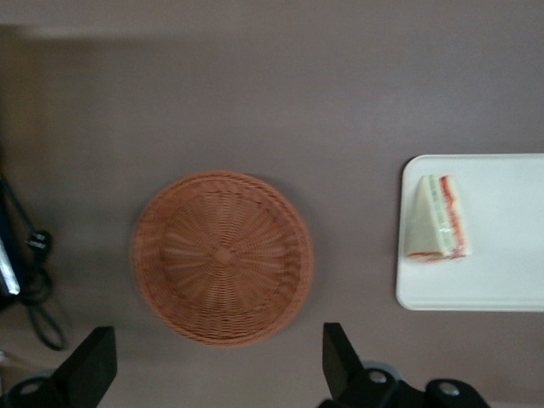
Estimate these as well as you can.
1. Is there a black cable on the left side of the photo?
Yes, a black cable is on the left side.
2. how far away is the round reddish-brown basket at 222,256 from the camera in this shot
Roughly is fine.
614 millimeters from the camera.
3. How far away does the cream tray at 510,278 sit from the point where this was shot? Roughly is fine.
I'd estimate 606 millimeters.
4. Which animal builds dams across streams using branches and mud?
The beaver
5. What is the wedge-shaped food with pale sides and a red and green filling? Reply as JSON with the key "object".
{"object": "sandwich"}
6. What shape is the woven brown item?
The woven brown item is round.
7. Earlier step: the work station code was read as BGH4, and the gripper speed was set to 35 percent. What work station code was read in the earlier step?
The work station code was BGH4.
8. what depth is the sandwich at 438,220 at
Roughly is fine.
The sandwich at 438,220 sits about 567 millimeters away.
